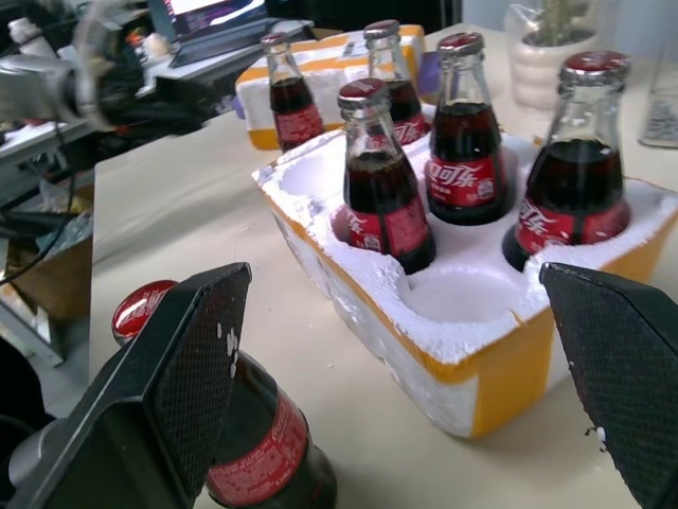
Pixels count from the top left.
### Measure the straight-line distance from the spot at (420, 291) to the spot at (588, 66). Answer in centimetres. No need to be exact. Leave out the unit.
15

### Compute the depth of the spot at (420, 291) in camera coordinates. Answer in centimetres. No need to be exact. Leave out the unit.
26

### In terms of depth, which comes first from the camera: the spot at (79, 83) or the spot at (237, 336)?
spot at (237, 336)

### The spot at (237, 336) from the spot at (79, 83), distance in centimetres? No need to be exact. Leave out the unit.
40

### For my depth test, please say which of the spot at (430, 144) and the spot at (593, 329) is the farther object.
spot at (430, 144)

